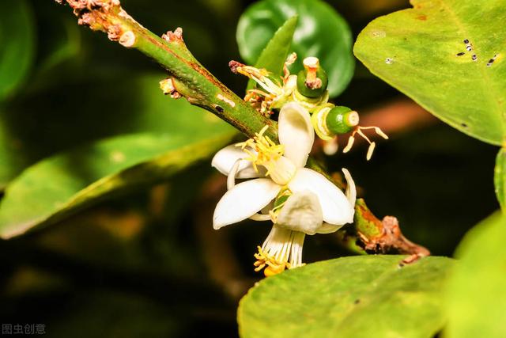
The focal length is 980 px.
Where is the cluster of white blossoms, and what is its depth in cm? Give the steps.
Pixel: (281, 191)
Endpoints: (266, 126), (299, 265)
Apparent size = sqrt((299 - 266)^2 + (265 - 126)^2) = 143 px
Physical size: about 2.6 cm
Depth = focal length * physical size / apparent size = 980 * 2.6 / 143 = 17.8 cm
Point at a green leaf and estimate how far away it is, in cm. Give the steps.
Pixel: (277, 50)
Endpoints: (250, 89), (296, 16)
Apparent size = sqrt((296 - 250)^2 + (89 - 16)^2) = 86 px
Physical size: about 1.7 cm
Depth = focal length * physical size / apparent size = 980 * 1.7 / 86 = 19.4 cm
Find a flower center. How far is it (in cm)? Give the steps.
Pixel: (269, 157)
Endpoints: (250, 138), (291, 179)
Apparent size = sqrt((291 - 250)^2 + (179 - 138)^2) = 58 px
Physical size: about 1.0 cm
Depth = focal length * physical size / apparent size = 980 * 1.0 / 58 = 16.9 cm
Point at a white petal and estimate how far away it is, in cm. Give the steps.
Pixel: (244, 201)
Endpoints: (213, 220), (274, 183)
Apparent size = sqrt((274 - 213)^2 + (220 - 183)^2) = 71 px
Physical size: about 1.3 cm
Depth = focal length * physical size / apparent size = 980 * 1.3 / 71 = 17.9 cm
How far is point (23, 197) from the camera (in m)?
0.220
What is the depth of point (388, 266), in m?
0.160
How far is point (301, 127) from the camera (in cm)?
17.6
